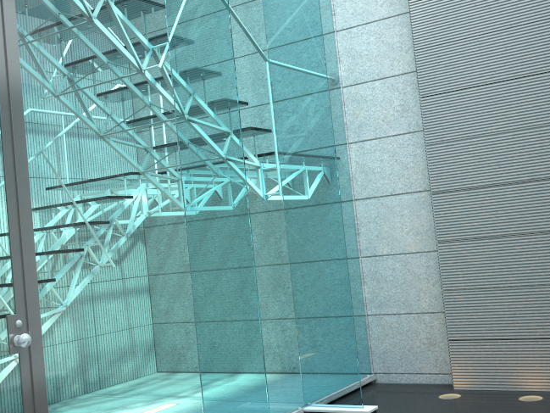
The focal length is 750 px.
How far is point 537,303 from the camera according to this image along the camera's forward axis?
4477 millimetres

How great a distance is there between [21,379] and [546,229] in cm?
307

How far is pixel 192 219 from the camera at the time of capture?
3666 millimetres

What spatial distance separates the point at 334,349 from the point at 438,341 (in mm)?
993

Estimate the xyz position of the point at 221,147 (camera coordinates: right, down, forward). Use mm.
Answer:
(-254, -283, 3568)

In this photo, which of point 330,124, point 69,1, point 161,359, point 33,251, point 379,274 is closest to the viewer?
point 33,251

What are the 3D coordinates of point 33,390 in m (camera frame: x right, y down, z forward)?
(-0.91, 0.69, 2.81)

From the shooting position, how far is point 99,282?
3161 mm

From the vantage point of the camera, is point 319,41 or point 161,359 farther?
point 319,41

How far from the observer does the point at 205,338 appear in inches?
143

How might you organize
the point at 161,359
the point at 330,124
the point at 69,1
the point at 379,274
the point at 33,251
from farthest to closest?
the point at 379,274 → the point at 330,124 → the point at 161,359 → the point at 69,1 → the point at 33,251

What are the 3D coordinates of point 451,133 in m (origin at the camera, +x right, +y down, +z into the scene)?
(1.11, -0.46, 4.74)

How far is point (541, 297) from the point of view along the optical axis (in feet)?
14.6

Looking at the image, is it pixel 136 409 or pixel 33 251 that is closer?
pixel 33 251

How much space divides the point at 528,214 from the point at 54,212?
9.26ft

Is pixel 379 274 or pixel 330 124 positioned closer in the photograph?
pixel 330 124

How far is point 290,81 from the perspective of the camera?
446 cm

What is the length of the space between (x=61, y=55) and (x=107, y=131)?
14.9 inches

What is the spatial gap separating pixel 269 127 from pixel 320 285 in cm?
98

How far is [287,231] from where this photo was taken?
4477 millimetres

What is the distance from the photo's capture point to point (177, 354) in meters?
3.53

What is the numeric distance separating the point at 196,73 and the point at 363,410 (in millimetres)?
2050

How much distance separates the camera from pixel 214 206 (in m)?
3.59
